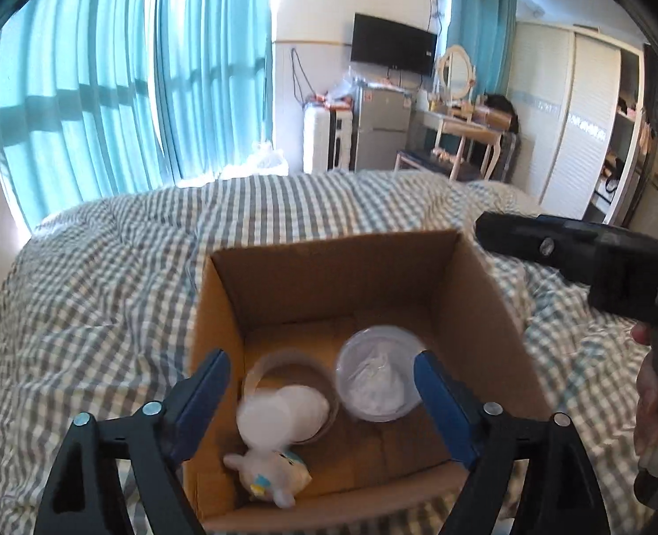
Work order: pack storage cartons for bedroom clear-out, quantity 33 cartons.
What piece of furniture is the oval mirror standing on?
The oval mirror is on a small dressing table.

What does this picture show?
A gripper reaches toward an open cardboard box holding a few small items on a checkered bed, with a bedroom in the background.

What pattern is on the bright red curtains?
The curtains are not red; they are turquoise and look plain.

What's the 3D distance the spot at pixel [234, 466] to the small plush toy at [272, 473] in centimeters? Return JSON.
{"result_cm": 2.5}

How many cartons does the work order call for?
The work order calls for 33 cartons.

